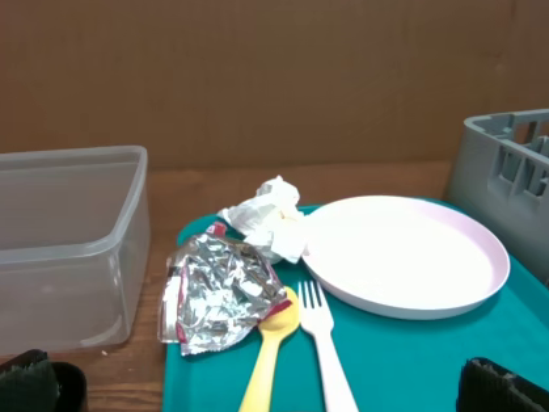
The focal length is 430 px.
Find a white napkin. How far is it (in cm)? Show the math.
Location: (266, 217)
Opposite edges: (253, 198), (304, 247)
Size in pixels = sqrt((304 - 253)^2 + (247 - 198)^2) = 71 px
Real size: about 6.7 cm
Depth = focal length * real size / size in pixels = 430 * 6.7 / 71 = 40.6 cm
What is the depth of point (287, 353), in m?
0.31
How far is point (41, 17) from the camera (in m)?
0.52
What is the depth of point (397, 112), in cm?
58.7
